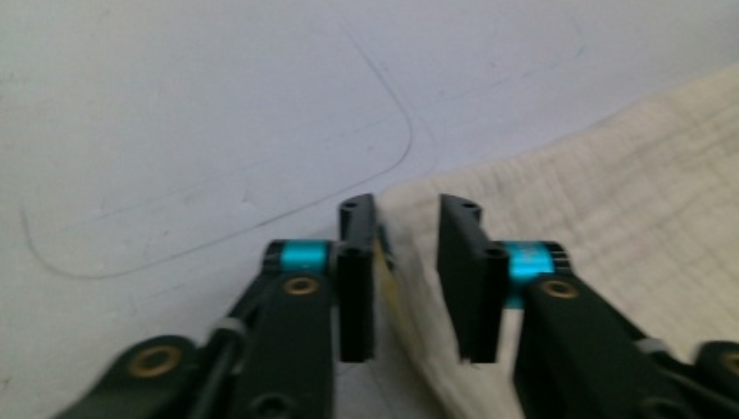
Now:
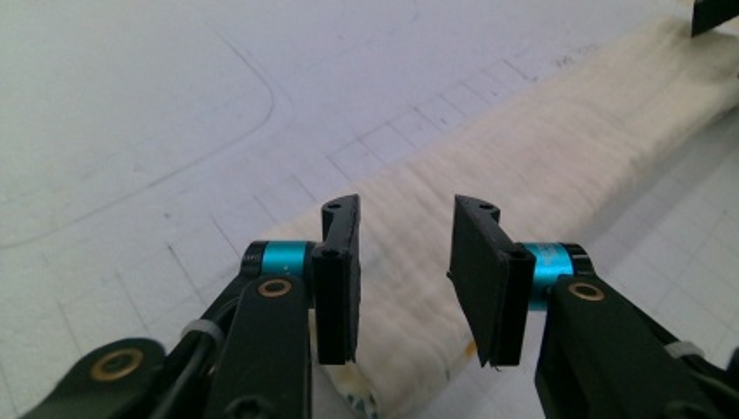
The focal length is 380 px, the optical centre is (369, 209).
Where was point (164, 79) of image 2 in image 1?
[288, 86]
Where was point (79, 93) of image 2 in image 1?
[194, 90]
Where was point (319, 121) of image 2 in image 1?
[466, 171]
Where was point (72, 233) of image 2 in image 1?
[166, 272]
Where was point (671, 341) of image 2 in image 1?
on the gripper
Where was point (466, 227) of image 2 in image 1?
on the gripper
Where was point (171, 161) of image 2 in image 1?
[288, 195]
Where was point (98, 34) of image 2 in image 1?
[222, 21]
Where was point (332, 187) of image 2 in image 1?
hidden
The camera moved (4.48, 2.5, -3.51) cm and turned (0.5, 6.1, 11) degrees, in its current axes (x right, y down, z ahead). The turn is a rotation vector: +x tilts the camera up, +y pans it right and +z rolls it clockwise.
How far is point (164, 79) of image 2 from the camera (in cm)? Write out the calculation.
In image 1: (288, 86)
Lens distortion: small
Without the rotation = (288, 86) rotated by (-0.5, -6.1, -11) degrees = (222, 108)
Disparity in x = 222 − 164 = 58 px
Pixels from centre = 222 − 369 = -147 px
Depth = (focal length × move right − pixels from centre × move ahead) ÷ disparity = (380 × 4.48 − (-147) × (-3.51)) ÷ 58 = (1702.4 − 515.97) ÷ 58 = 1186.43 ÷ 58 = 20.5 cm
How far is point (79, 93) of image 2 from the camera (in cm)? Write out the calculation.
In image 1: (194, 90)
Lens distortion: small
Without the rotation = (194, 90) rotated by (-0.5, -6.1, -11) degrees = (122, 128)
Disparity in x = 122 − 79 = 43 px
Pixels from centre = 122 − 369 = -247 px
Depth = (focal length × move right − pixels from centre × move ahead) ÷ disparity = (380 × 4.48 − (-247) × (-3.51)) ÷ 43 = (1702.4 − 866.97) ÷ 43 = 835.43 ÷ 43 = 19.4 cm
